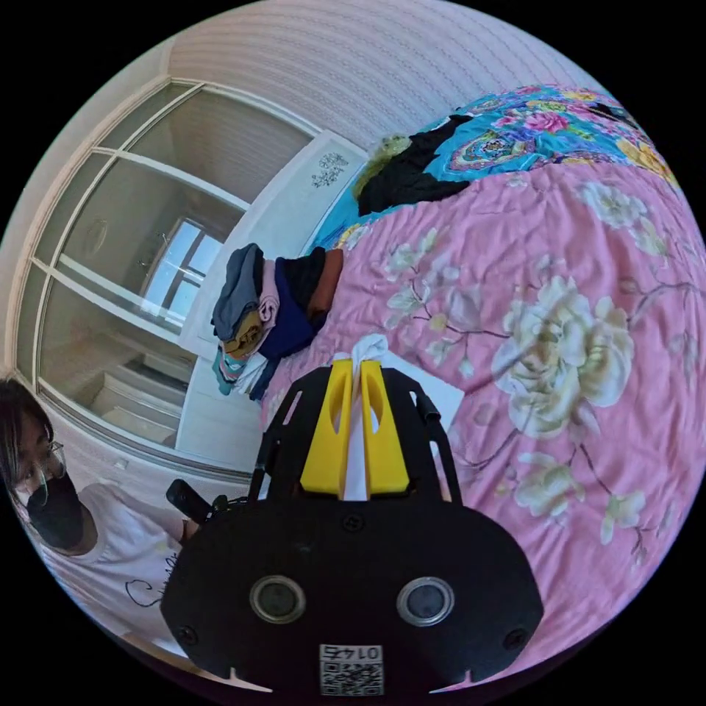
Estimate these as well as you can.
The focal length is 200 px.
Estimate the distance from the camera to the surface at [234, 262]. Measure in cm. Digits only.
52
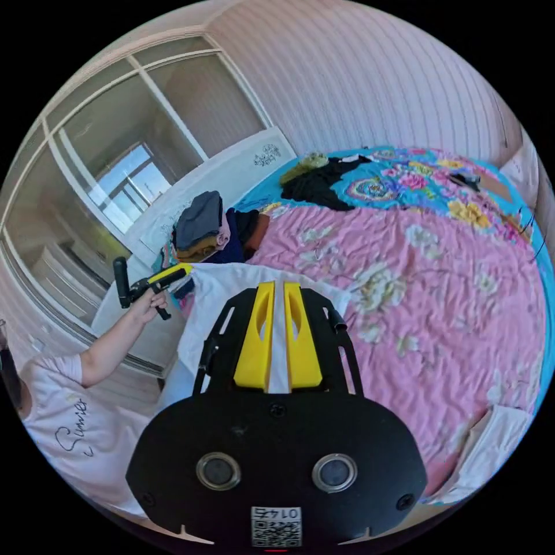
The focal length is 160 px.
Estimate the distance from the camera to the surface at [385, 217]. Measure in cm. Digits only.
46
